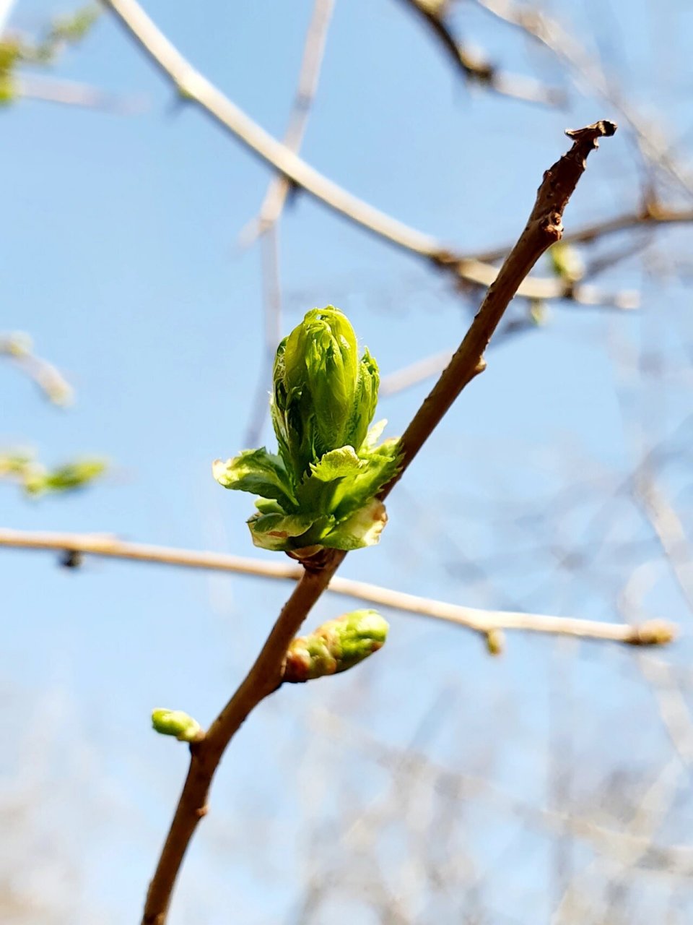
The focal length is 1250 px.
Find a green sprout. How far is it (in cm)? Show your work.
Pixel: (317, 446)
Edges: (307, 553), (333, 307)
Size in pixels = √((333 - 307)² + (553 - 307)²) = 247 px
True size ≈ 2.7 cm
Depth = focal length × true size / size in pixels = 1250 × 2.7 / 247 = 13.7 cm
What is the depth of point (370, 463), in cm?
13.6
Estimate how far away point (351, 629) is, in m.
0.149
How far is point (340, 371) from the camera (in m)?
0.133
